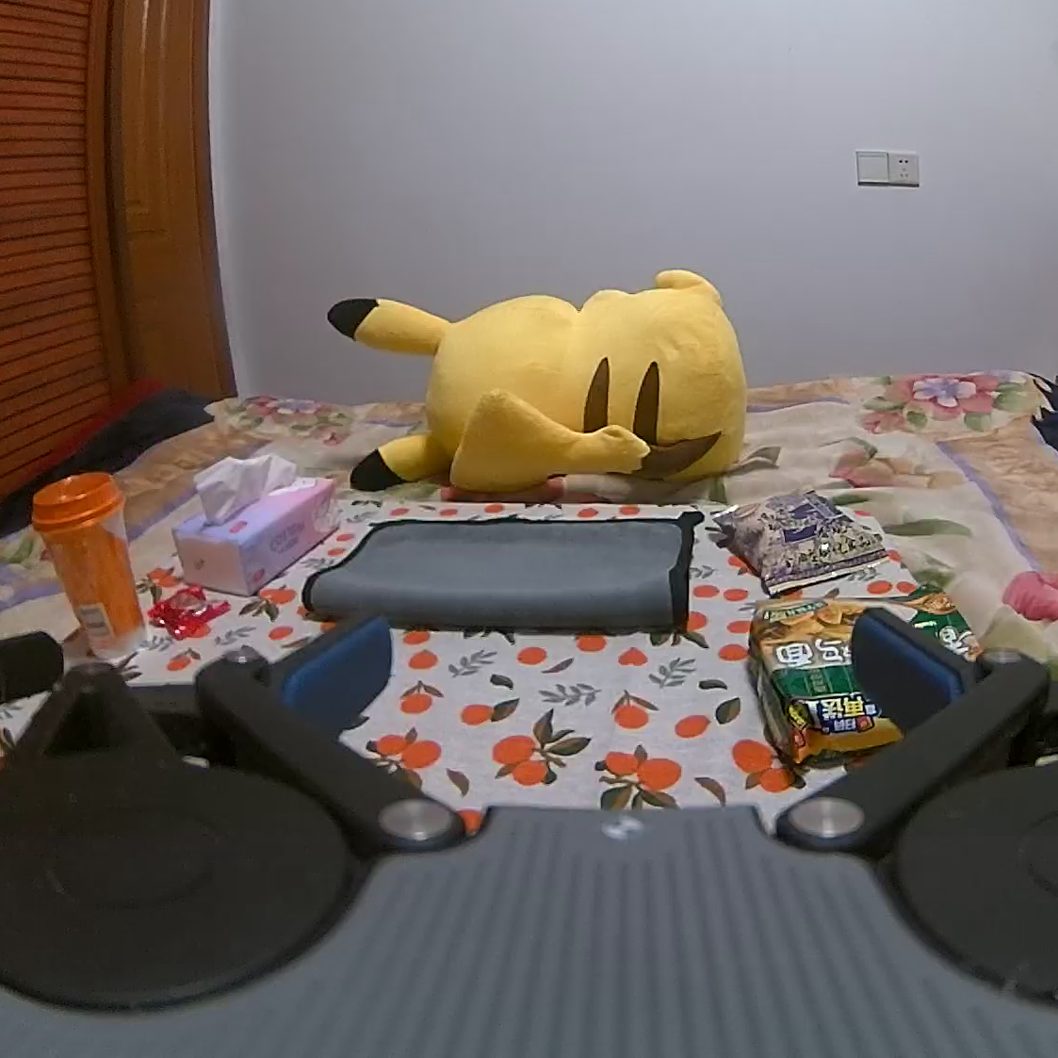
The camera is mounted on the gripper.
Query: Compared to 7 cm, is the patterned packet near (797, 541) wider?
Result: yes
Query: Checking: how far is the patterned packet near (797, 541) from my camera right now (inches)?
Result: I'd say 22 in.
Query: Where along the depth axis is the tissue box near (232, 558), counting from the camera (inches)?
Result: Estimated at 21 in.
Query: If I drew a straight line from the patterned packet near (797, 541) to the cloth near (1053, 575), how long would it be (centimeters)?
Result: About 25 cm.
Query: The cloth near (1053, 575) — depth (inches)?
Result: I'd estimate 21 in.
